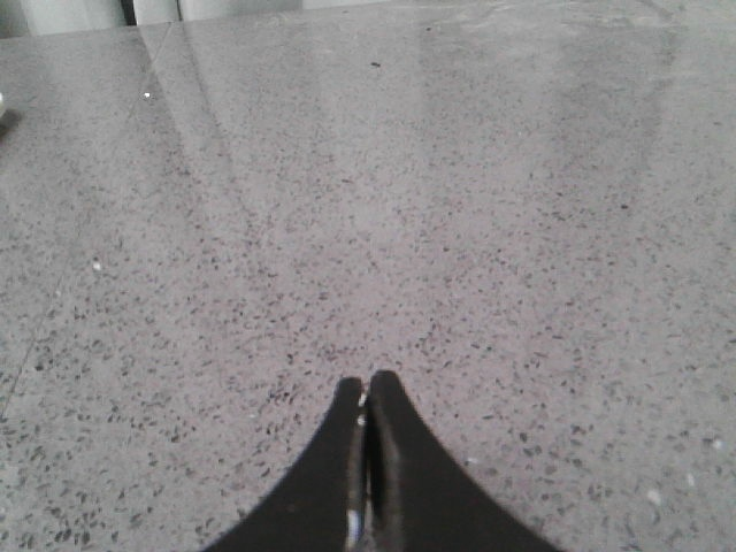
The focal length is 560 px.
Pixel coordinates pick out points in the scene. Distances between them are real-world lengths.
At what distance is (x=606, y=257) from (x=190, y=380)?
157mm

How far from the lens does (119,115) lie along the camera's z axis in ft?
1.197

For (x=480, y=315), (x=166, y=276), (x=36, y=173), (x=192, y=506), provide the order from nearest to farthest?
(x=192, y=506)
(x=480, y=315)
(x=166, y=276)
(x=36, y=173)

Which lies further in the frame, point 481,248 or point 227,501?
point 481,248

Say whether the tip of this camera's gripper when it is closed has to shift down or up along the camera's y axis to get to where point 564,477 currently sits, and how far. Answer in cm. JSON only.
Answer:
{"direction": "down", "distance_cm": 2.3}

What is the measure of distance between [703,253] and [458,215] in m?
0.094

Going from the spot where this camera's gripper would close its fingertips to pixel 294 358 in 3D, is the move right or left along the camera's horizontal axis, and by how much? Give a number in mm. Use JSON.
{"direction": "left", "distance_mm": 26}

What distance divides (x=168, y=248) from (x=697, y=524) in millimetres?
204

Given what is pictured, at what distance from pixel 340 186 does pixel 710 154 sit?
0.180m

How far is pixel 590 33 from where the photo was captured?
0.444 metres

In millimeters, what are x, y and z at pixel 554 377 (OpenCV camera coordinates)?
(57, 35, 171)

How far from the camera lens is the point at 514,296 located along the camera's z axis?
202mm

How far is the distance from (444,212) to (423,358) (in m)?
0.089

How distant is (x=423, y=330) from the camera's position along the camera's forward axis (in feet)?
0.626

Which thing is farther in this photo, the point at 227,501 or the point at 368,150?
the point at 368,150

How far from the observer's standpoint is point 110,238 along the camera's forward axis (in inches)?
9.78

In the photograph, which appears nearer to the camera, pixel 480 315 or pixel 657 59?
pixel 480 315

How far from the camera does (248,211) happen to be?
0.261 meters

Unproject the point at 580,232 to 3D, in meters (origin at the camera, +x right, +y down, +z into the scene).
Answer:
(0.088, -0.012, 0.231)

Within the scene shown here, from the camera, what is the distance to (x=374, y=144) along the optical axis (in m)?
0.311

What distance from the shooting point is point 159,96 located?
0.390 metres

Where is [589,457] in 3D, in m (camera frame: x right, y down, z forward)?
(0.059, 0.051, 0.150)

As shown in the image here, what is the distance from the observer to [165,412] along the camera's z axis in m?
0.169

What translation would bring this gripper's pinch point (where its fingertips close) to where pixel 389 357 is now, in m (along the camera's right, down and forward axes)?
(0.005, -0.002, 0.066)

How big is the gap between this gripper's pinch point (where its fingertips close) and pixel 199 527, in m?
0.060

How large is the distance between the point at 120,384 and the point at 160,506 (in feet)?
0.158

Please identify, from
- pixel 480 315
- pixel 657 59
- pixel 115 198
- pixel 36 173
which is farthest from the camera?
pixel 657 59
